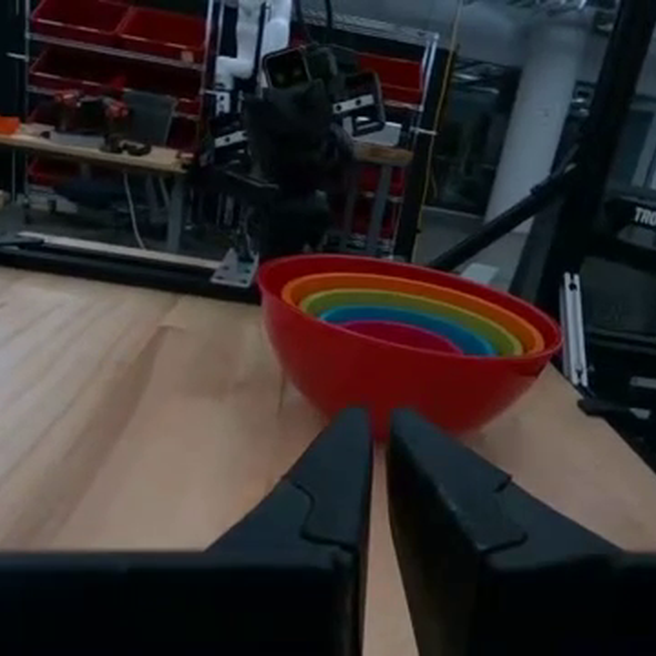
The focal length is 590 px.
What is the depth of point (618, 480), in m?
0.495
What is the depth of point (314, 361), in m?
0.429
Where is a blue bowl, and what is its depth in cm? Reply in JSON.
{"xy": [463, 338], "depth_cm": 55.4}
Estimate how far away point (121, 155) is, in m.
2.611
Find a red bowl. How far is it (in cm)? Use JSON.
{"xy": [350, 370], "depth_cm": 41.5}
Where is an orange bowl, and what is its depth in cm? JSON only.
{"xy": [317, 283], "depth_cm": 56.4}
